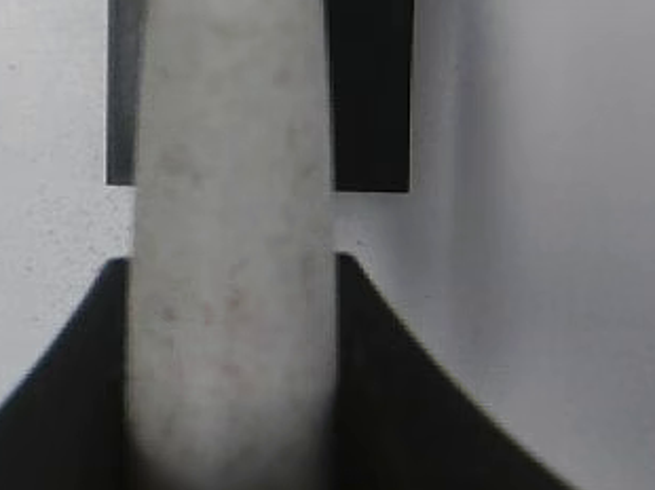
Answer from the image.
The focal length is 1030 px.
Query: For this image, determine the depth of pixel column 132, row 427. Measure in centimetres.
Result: 9.3
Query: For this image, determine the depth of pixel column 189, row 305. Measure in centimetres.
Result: 8.9
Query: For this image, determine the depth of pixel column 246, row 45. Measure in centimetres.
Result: 8.8
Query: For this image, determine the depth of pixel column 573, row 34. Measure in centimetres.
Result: 26.2
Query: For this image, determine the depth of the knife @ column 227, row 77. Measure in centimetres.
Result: 8.8
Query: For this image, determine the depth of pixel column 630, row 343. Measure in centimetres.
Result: 28.0
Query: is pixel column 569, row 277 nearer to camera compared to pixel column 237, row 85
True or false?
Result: false
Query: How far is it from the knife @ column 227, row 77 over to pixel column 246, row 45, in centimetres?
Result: 0.3
